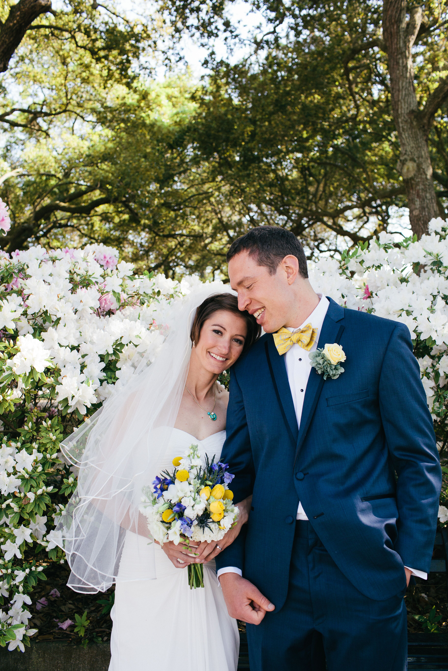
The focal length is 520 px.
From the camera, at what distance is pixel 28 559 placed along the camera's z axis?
384 cm

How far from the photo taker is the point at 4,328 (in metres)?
3.20

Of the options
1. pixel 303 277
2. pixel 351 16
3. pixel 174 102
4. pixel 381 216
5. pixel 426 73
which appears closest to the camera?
pixel 303 277

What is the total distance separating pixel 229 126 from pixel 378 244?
375 inches

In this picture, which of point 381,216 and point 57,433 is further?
point 381,216

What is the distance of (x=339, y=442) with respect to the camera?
2.09 metres

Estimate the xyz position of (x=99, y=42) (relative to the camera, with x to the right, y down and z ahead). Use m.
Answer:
(-2.72, -6.42, 11.32)

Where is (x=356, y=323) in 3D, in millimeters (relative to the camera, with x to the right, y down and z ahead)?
(587, -52, 2293)

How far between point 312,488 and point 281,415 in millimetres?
332

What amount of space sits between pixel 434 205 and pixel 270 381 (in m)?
7.13

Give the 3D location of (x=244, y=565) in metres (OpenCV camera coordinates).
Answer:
(0.09, 1.04, 2.33)

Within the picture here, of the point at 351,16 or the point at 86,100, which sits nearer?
the point at 351,16

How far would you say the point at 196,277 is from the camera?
13.7ft

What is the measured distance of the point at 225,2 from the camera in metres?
9.83

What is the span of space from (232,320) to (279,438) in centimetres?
80

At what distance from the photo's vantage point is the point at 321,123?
38.5ft

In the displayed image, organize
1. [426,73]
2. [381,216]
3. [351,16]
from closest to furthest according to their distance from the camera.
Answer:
[351,16] → [426,73] → [381,216]

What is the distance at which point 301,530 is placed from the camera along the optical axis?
7.03 ft

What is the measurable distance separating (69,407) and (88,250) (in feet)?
5.58

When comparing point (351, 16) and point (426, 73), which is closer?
point (351, 16)

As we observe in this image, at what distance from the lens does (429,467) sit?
2.07m

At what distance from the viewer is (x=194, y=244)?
16.0 m

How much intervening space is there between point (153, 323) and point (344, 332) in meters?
1.66
